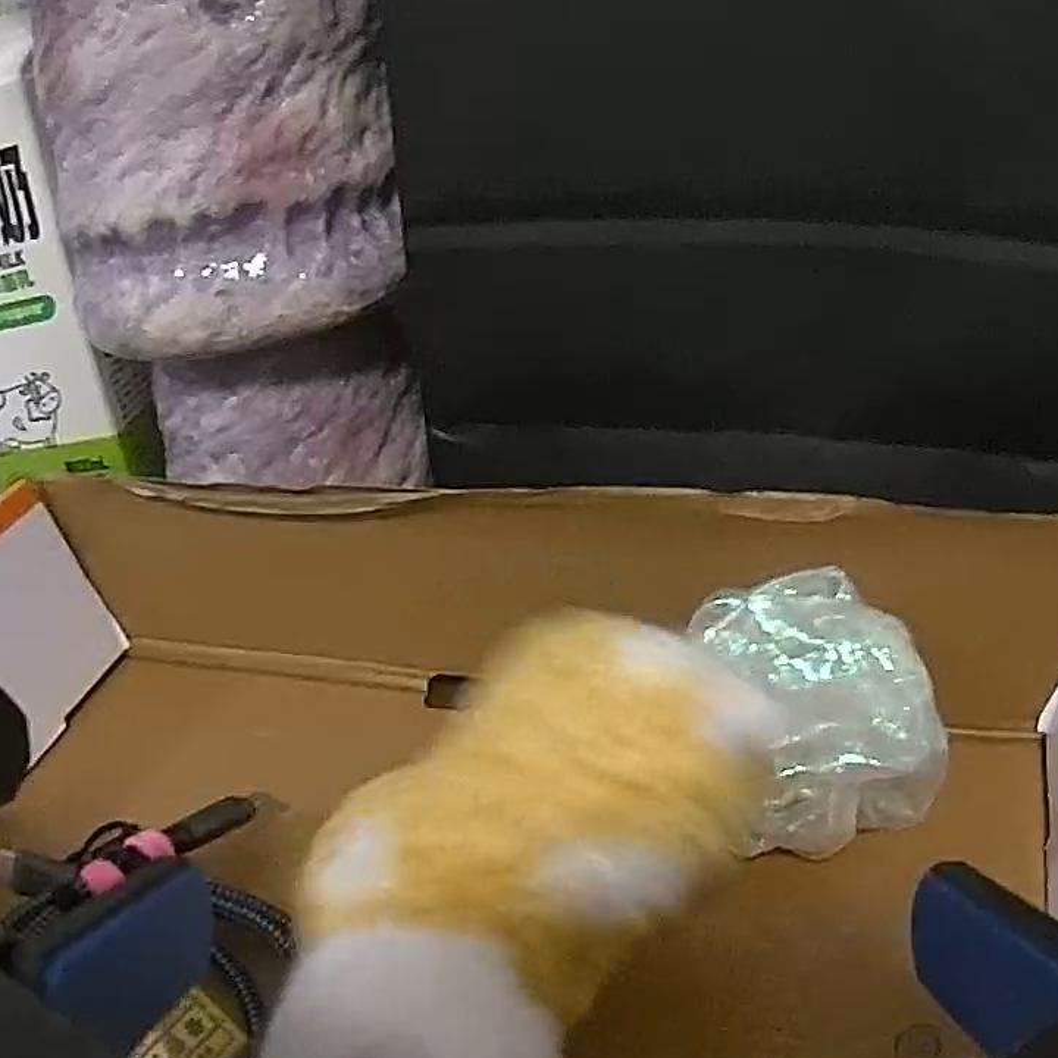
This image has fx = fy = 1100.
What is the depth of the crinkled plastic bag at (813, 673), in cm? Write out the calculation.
True size ≈ 6.1 cm
Endpoints: (783, 576), (863, 831)
Size in pixels = √((863 - 783)² + (831 - 576)²) = 267 px
Distance from the camera = focal length · true size / size in pixels = 1100 · 6.1 / 267 = 25.1 cm
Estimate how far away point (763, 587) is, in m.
0.247
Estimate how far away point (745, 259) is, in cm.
28.4
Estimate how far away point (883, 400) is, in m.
0.293
